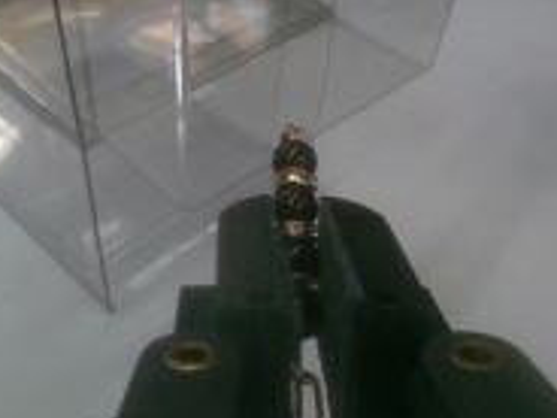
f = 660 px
the box at 198,31 depth (from camera)	172 millimeters
nearer the camera, the point at 325,319 or the point at 437,86	The point at 325,319
the point at 455,316 z-depth	346 millimeters
depth of the point at 228,31	180 millimeters
estimated depth of the point at 449,149	442 millimeters
depth at the point at 261,377	78 millimeters
